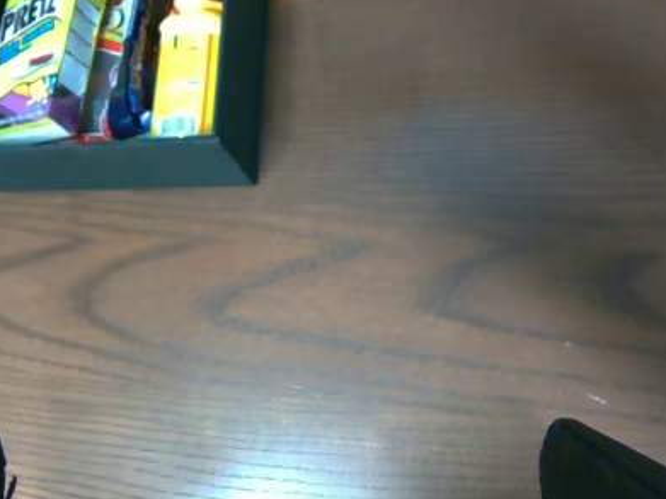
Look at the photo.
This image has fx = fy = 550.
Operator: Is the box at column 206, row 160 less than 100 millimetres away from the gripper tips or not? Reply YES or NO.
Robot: NO
